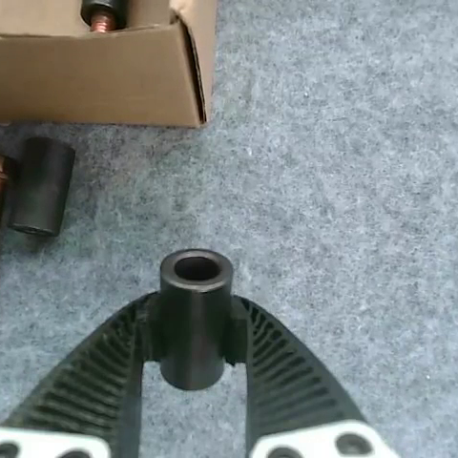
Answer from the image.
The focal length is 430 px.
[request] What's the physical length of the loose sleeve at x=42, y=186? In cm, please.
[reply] 3.9 cm, roughly.
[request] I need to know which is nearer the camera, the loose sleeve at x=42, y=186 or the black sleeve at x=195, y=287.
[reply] The black sleeve.
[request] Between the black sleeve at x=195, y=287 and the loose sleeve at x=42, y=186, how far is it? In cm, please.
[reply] They're about 9.2 cm apart.
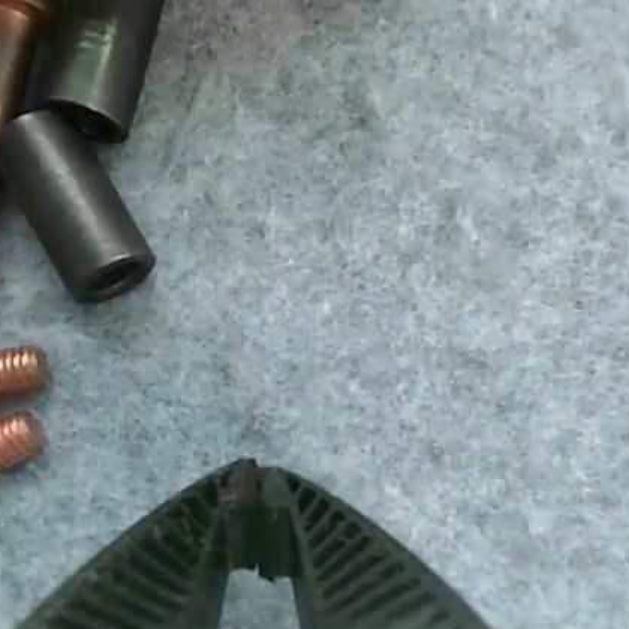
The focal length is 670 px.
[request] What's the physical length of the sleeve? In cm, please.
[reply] 4.0 cm, roughly.
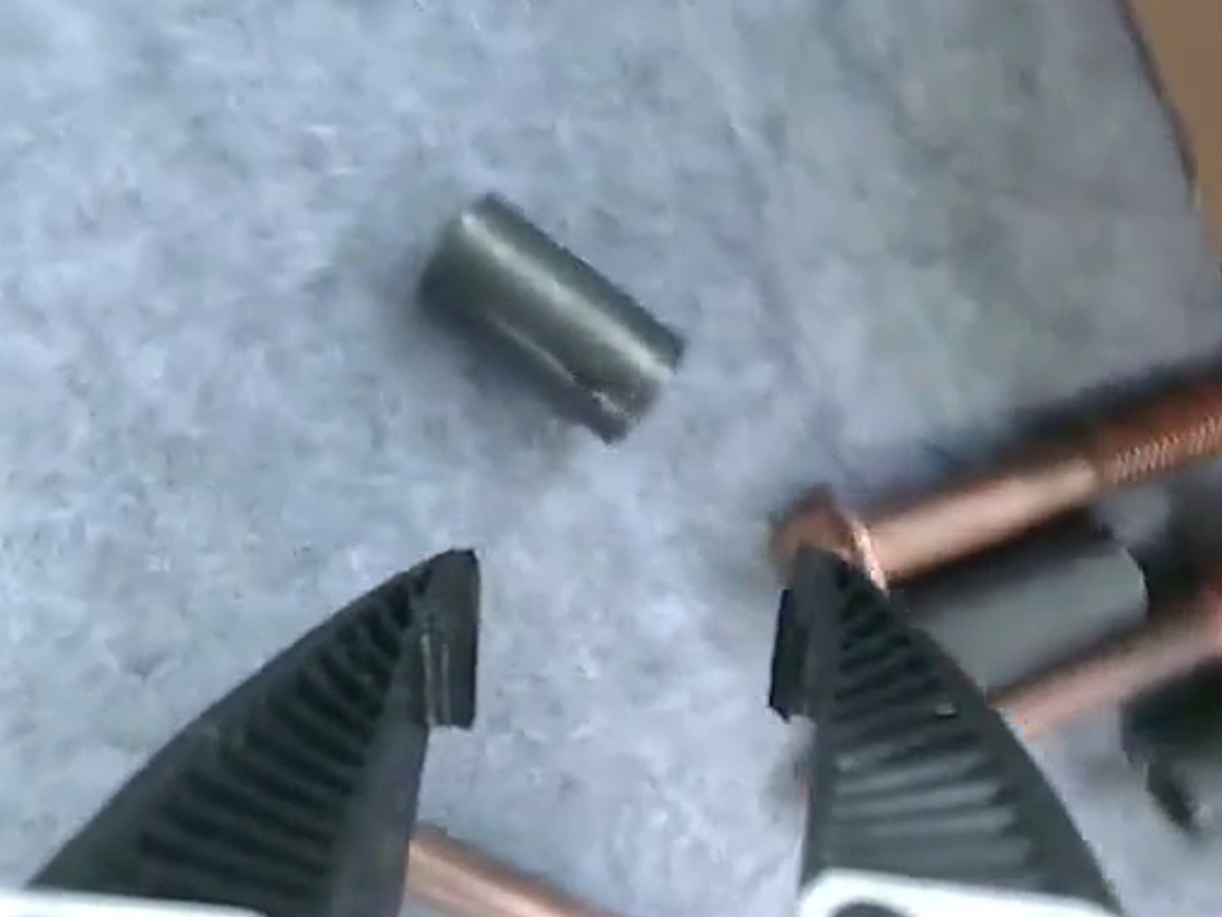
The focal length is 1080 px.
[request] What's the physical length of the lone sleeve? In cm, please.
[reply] 3.5 cm, roughly.
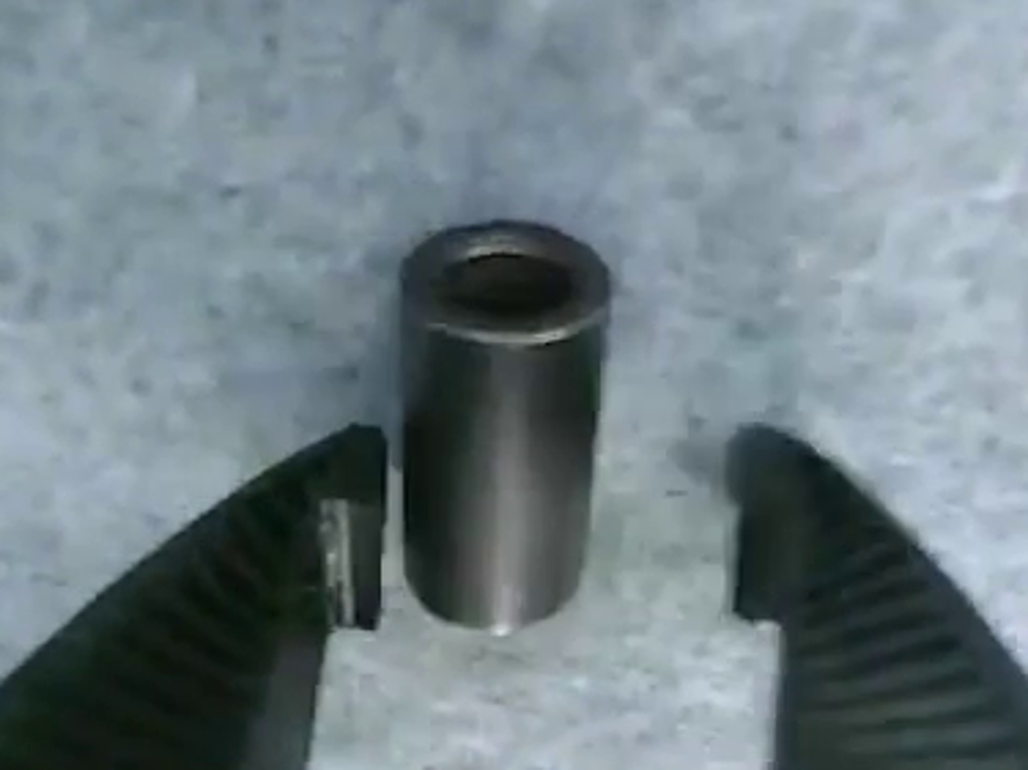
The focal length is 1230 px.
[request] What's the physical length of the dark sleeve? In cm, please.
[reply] 3.9 cm, roughly.
